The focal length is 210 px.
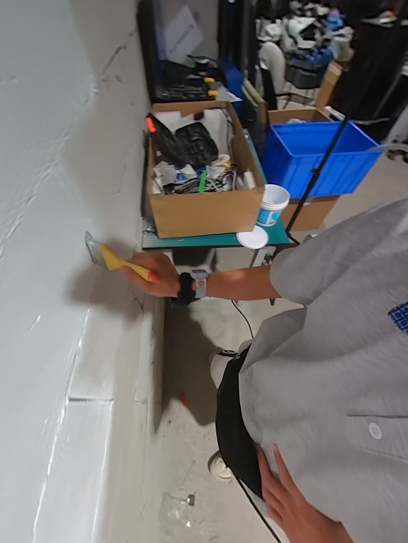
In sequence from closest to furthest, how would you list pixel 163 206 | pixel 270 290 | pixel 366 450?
pixel 366 450 → pixel 270 290 → pixel 163 206

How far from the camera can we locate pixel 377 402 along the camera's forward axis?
0.19 meters

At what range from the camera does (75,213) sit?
378 millimetres

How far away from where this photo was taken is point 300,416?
299 millimetres

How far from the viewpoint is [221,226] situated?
77.3 cm

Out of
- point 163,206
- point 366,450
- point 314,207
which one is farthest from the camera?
point 314,207

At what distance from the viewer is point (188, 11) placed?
1.28 meters

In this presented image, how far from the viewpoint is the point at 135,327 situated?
2.374ft

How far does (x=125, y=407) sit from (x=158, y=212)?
613mm

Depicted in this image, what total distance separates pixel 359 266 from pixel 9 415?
41.1 centimetres

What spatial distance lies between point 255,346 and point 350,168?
4.491ft

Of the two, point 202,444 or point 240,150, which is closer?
point 240,150

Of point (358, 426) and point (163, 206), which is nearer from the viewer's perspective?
point (358, 426)

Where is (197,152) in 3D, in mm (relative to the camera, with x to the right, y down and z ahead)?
(-28, -522, 904)

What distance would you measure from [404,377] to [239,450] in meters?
0.35

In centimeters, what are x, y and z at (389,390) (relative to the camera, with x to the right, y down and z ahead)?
(16.1, 10.3, 17.9)

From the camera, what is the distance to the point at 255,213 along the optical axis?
0.77 meters

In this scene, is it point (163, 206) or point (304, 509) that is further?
point (163, 206)

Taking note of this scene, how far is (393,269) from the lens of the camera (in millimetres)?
196

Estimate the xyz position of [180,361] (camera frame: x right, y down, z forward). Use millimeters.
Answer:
(-142, 543, 1257)

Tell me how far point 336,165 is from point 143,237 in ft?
3.85

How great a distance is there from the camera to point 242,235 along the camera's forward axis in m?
0.85

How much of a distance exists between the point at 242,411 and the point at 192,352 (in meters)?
0.96
